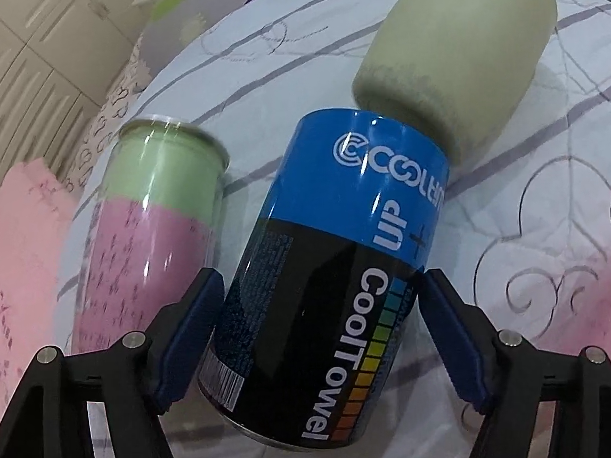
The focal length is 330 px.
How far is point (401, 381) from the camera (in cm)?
12.1
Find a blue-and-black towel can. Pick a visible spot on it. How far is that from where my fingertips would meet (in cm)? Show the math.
Where the fingertips would meet: pixel (322, 280), depth ≈ 12.9 cm
Blue-and-black towel can: pixel (325, 277), depth ≈ 9.1 cm
Forward = object depth − fingertip depth = 9.1 − 12.9 = -3.8 cm
Right of the fingertips ≈ 0.1 cm
Down from the fingertips ≈ -1.2 cm
Straight-line distance = √(forward² + right² + down²) = √((-3.8)² + 0.1² + (-1.2)²) = 4.0 cm
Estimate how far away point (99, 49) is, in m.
1.356
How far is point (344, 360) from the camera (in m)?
0.086
